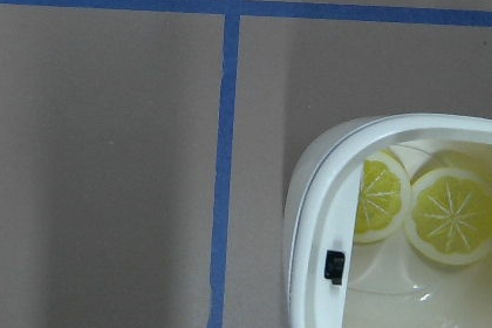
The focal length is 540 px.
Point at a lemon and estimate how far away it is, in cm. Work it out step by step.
Pixel: (384, 188)
Edge pixels: (378, 240), (390, 155)
Apparent size = sqrt((390 - 378)**2 + (240 - 155)**2) = 86 px
Real size ~ 5.4 cm
Distance = focal length * real size / apparent size = 540 * 5.4 / 86 = 33.9 cm
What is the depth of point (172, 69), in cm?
35.5
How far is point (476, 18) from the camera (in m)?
0.350
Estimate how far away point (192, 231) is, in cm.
35.5
